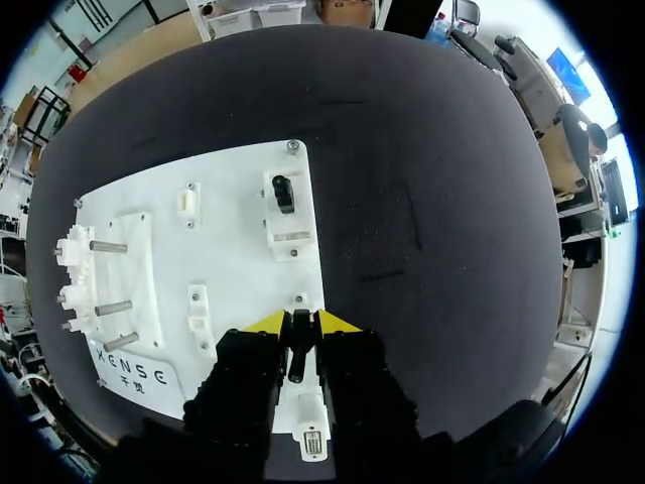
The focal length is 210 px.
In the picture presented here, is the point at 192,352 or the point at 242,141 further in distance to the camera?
the point at 242,141

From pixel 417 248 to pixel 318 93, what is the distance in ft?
0.553

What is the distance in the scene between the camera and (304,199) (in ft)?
0.430

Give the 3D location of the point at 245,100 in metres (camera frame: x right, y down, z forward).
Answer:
(-0.063, -0.131, 0.170)

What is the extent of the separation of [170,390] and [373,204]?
0.252 meters

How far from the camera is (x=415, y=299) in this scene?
0.508 feet

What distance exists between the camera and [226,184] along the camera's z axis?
0.499ft

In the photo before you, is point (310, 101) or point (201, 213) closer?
point (201, 213)

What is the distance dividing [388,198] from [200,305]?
16.9cm

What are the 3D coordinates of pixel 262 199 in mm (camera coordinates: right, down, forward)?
(-35, -27, 151)

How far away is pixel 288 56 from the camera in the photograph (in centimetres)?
17.9

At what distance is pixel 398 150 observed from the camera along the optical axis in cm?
16.9

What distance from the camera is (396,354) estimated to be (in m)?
0.149

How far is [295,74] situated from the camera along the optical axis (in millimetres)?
176

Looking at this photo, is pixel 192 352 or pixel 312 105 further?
pixel 312 105

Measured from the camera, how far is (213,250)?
0.146 m

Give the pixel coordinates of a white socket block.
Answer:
[309, 436]

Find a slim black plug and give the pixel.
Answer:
(295,353)
